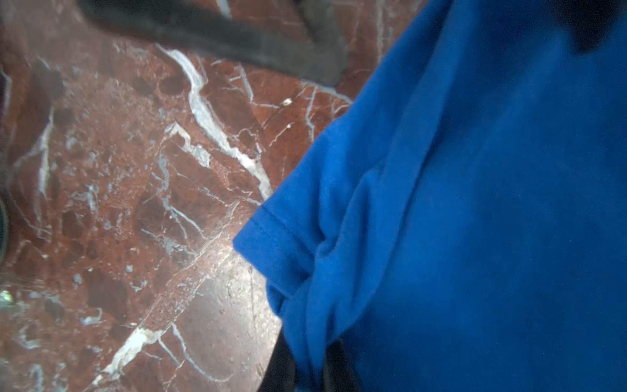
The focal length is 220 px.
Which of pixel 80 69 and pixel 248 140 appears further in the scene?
pixel 80 69

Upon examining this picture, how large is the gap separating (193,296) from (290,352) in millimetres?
80

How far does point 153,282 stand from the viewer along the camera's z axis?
129mm

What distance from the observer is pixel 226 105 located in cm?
12.9

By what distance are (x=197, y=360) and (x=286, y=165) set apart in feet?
0.37

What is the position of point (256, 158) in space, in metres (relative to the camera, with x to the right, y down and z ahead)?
(-0.028, -0.020, 0.124)

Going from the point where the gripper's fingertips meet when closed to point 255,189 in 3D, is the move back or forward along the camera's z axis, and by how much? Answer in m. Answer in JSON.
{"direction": "forward", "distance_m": 0.029}

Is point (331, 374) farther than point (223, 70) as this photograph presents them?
No

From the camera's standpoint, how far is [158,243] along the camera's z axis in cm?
13.0

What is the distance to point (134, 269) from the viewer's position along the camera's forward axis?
13.2cm

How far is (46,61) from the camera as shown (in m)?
0.15

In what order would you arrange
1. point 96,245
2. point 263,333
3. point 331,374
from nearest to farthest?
point 331,374
point 263,333
point 96,245

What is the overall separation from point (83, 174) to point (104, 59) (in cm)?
7.3

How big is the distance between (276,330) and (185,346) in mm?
54

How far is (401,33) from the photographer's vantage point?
4.55 inches

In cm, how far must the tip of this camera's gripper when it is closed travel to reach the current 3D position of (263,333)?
3.5

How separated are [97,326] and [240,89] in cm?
15.9

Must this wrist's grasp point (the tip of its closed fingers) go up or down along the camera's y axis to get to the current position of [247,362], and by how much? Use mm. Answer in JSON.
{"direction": "down", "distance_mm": 32}

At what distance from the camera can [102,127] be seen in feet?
0.47

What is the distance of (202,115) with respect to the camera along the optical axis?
131 mm

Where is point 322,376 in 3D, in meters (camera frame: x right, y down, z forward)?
(0.005, 0.051, 0.067)

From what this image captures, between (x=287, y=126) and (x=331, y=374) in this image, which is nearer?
(x=331, y=374)

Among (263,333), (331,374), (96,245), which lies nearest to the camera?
(331,374)

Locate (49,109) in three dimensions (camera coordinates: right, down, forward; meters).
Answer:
(-0.176, -0.056, 0.151)

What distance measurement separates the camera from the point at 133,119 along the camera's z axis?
5.47 inches

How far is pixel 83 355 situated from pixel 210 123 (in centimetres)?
15.3

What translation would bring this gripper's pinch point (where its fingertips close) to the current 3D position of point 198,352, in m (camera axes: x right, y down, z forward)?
(-0.059, 0.031, 0.028)
